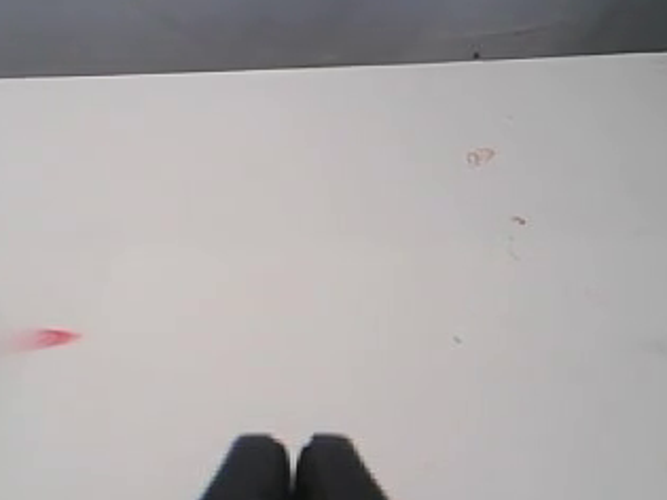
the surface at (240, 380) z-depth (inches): 16.8
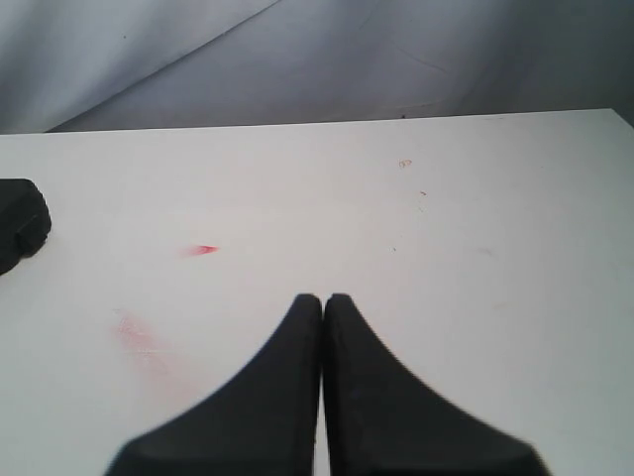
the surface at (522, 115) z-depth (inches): 25.8
